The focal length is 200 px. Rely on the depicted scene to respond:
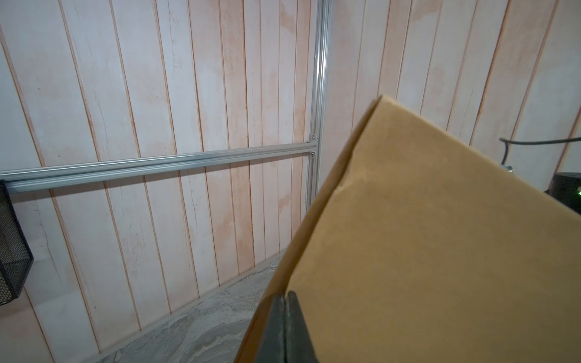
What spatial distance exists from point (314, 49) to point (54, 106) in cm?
67.7

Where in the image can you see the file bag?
[440,251]

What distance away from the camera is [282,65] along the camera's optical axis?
0.633 m

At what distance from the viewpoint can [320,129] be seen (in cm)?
75.7

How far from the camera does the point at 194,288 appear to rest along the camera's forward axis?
581 millimetres

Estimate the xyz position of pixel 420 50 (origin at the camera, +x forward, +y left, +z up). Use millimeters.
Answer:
(523, -350, 327)

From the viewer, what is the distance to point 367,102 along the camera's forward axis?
2.094ft

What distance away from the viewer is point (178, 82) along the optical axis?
18.29 inches

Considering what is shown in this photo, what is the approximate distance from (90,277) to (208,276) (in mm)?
264

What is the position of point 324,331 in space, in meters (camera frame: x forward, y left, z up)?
(0.103, -0.020, -0.069)

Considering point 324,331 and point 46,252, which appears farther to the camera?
point 46,252

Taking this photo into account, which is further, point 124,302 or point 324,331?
point 124,302

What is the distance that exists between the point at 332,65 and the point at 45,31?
2.219ft

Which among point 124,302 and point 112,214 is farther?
point 124,302

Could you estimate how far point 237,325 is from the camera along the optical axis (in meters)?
0.498

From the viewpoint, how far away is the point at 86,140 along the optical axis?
0.379 metres

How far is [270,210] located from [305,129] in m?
0.307

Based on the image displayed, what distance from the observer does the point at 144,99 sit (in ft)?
1.406
